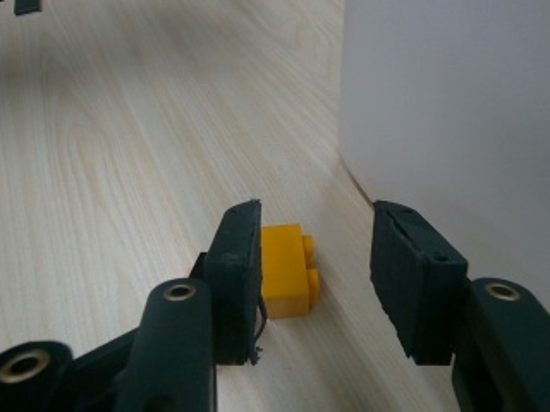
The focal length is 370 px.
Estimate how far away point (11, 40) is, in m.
0.300
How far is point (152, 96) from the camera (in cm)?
25.5
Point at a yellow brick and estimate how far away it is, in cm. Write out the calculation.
Pixel: (289, 272)
Edges: (291, 224), (291, 316)
Apparent size = 316 - 224 = 92 px
Actual size ≈ 4.0 cm
Distance = focal length × actual size / apparent size = 370 × 4.0 / 92 = 16.1 cm
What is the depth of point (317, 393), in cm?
15.3
